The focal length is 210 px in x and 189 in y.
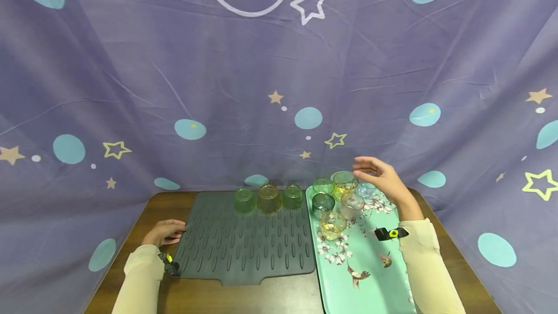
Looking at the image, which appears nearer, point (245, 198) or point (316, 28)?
point (316, 28)

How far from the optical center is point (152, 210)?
705 mm

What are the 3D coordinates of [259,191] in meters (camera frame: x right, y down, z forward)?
(-0.082, 0.120, 0.664)

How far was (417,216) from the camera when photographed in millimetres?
429

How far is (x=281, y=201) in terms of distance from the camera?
71.1 centimetres

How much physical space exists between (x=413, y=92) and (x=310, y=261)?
1.853ft

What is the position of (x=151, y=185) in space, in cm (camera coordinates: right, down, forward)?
(-45.5, 10.6, 71.0)

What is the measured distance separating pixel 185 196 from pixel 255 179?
0.861 ft

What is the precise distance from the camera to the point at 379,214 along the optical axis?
0.703 metres

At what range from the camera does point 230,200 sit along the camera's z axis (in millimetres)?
743

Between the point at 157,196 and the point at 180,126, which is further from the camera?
the point at 157,196

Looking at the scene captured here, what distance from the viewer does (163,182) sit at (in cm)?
71.1

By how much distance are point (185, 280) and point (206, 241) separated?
11.3 cm

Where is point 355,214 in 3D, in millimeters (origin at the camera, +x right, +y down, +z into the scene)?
(238, 214, 697)

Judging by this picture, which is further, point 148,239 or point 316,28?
point 148,239

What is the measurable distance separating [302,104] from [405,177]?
0.528 m

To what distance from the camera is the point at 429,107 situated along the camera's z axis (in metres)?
0.543

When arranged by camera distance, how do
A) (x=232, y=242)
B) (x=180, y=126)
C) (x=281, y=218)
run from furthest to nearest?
(x=281, y=218) → (x=232, y=242) → (x=180, y=126)

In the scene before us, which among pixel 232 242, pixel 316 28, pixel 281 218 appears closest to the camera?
pixel 316 28

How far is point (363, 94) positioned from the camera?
0.494 meters

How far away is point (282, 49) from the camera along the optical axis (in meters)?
0.421

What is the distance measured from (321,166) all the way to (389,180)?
244mm

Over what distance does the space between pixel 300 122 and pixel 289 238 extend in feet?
1.281
